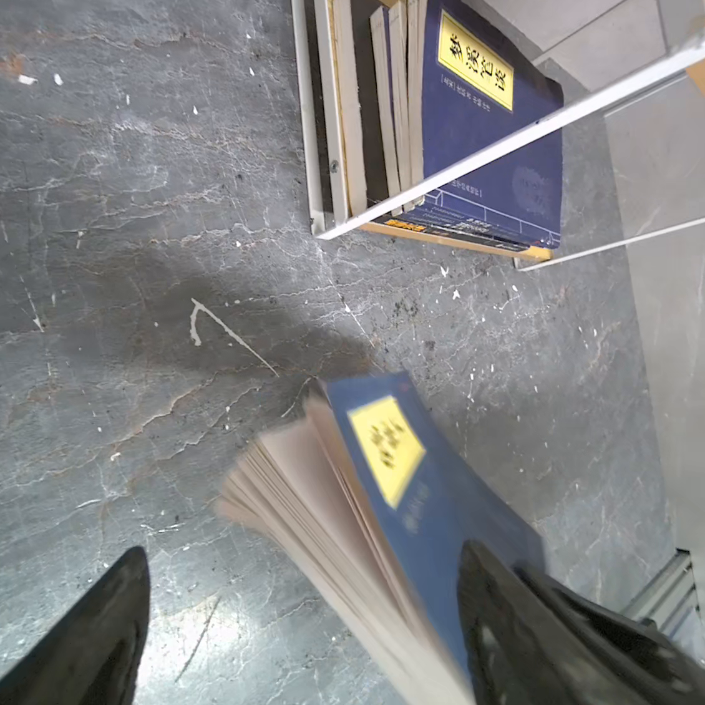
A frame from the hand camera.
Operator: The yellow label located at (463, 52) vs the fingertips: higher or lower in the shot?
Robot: higher
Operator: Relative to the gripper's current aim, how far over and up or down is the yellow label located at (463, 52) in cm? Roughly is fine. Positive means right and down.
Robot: +11, -12
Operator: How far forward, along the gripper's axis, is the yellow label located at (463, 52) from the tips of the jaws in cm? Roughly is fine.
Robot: 27
